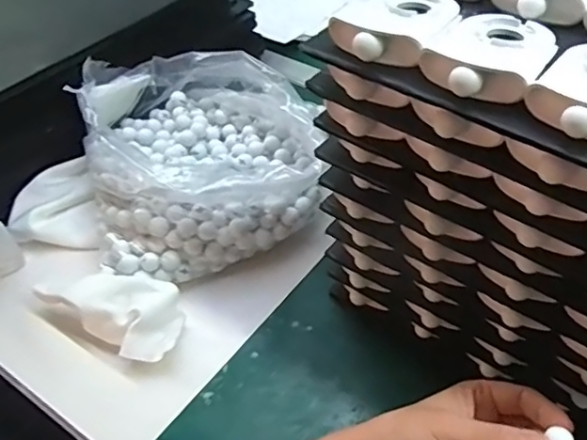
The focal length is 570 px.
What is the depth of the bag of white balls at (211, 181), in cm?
54.6
